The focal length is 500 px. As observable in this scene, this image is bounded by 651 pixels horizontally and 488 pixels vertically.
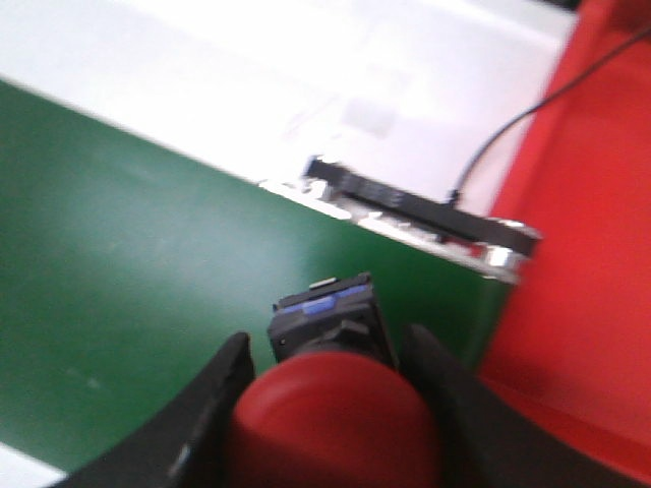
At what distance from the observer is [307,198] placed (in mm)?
228

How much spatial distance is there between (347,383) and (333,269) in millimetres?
144

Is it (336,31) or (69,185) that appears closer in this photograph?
(69,185)

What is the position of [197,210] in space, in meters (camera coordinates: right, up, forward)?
(-0.057, 0.010, 0.230)

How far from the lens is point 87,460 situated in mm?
224

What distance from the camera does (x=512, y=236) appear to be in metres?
0.222

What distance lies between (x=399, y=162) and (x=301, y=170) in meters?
0.058

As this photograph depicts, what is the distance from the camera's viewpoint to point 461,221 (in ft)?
0.749

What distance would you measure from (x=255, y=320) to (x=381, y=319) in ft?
0.366

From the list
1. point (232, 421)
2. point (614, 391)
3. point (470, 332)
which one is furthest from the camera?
point (614, 391)

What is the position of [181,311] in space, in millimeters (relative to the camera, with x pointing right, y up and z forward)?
(-64, -36, 228)

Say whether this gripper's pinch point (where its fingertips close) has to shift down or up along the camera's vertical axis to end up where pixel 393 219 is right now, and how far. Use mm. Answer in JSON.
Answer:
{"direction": "up", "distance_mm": 38}

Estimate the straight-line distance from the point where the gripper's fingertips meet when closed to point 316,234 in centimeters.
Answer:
11.5

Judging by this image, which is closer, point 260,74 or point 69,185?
point 69,185

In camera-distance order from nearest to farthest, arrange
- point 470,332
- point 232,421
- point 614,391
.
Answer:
point 232,421, point 470,332, point 614,391

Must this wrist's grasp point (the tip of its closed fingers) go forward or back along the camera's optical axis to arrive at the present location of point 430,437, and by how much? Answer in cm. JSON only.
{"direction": "back", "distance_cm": 3.4}

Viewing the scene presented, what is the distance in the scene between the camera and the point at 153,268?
230mm

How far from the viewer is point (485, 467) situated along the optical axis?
6.3 centimetres

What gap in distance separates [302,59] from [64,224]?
165mm

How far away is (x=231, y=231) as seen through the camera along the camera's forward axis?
9.01 inches

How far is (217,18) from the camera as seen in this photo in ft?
1.023

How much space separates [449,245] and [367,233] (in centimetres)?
3.8

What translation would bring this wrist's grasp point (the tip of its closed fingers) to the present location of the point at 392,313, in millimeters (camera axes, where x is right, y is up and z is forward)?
(28, -4, 106)

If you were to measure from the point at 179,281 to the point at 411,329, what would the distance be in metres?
0.145

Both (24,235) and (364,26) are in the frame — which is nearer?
(24,235)

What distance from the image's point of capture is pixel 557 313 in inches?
11.22

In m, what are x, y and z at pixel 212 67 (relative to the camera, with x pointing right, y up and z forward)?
(-0.067, 0.101, 0.308)
